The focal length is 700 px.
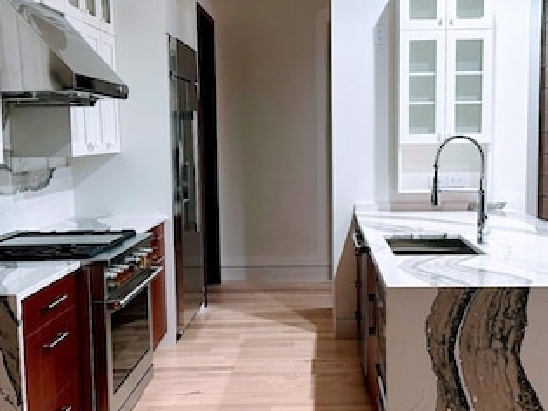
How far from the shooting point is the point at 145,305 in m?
3.55

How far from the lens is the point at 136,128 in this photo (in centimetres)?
445

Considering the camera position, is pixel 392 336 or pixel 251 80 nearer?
pixel 392 336

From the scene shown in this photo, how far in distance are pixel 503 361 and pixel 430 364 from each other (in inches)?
9.1

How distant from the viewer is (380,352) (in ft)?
9.65

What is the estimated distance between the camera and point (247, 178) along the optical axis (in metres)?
6.54

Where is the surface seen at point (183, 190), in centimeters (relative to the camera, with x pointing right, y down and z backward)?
(-60, -10, -476)

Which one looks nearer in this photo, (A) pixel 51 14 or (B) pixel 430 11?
(A) pixel 51 14

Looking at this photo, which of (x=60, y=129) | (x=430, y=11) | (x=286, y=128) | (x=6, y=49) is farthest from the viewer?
(x=286, y=128)

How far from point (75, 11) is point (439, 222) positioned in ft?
7.40

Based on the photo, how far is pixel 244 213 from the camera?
6560mm

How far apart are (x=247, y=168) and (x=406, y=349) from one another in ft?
14.7

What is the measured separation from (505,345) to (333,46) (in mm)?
2748

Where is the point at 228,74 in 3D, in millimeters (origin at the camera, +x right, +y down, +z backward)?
(-410, -1218, -6506)

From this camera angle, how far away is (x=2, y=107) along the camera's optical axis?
3.06 m

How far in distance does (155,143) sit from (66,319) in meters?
1.86

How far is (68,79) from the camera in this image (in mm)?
2933

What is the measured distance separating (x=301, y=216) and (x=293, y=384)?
2903mm

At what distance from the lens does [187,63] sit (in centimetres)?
494

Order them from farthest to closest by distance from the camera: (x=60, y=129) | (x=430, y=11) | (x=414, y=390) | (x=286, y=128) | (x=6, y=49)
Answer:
(x=286, y=128) > (x=430, y=11) > (x=60, y=129) > (x=6, y=49) > (x=414, y=390)

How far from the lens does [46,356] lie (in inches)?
101

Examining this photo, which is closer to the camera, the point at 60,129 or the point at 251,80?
the point at 60,129

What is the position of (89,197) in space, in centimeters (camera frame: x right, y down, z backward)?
(-117, -5, -452)
